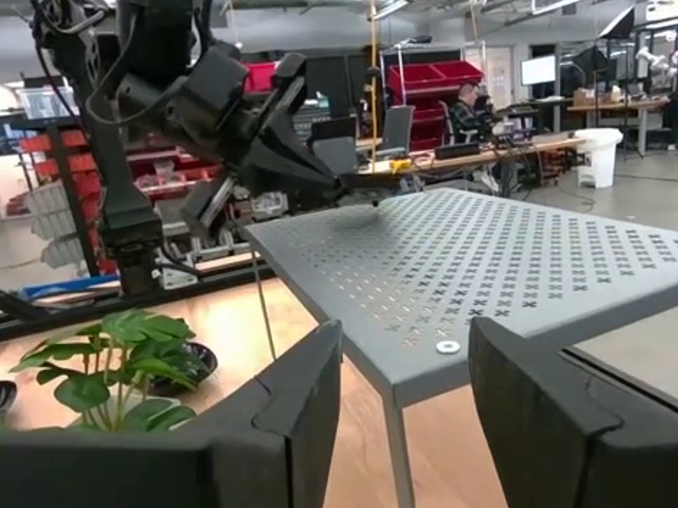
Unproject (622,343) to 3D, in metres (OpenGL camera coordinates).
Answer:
(1.213, -0.381, -1.937)

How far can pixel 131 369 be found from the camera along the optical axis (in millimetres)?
301

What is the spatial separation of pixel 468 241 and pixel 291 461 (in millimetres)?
283

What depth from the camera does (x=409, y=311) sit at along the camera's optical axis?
0.229 metres

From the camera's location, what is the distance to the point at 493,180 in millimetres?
3046

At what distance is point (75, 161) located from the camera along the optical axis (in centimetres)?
238.6

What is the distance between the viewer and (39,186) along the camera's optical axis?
97.76 inches

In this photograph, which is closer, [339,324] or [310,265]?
[339,324]

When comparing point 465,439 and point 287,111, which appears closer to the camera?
point 465,439

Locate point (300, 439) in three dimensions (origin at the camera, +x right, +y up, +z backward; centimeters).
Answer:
(-0.5, -2.6, -6.5)

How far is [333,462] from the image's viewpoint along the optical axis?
1.156 ft

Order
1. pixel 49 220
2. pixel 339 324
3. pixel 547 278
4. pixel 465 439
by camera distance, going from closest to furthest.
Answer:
pixel 339 324 → pixel 547 278 → pixel 465 439 → pixel 49 220

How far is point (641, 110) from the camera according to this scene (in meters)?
4.754

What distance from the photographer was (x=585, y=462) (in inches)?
2.34

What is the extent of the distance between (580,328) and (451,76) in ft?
15.486

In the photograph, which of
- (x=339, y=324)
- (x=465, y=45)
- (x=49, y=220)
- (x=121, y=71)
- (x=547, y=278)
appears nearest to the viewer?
(x=339, y=324)

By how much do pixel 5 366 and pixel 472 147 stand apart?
2.511 metres

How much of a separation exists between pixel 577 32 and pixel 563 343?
5.551 metres

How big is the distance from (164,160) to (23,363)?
6.772 ft

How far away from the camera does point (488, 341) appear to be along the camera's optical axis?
91 mm

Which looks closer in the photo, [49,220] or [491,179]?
[49,220]

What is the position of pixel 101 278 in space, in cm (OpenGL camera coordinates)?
(-40.0, -4.1, -80.1)

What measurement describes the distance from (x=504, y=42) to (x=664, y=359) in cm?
390.0
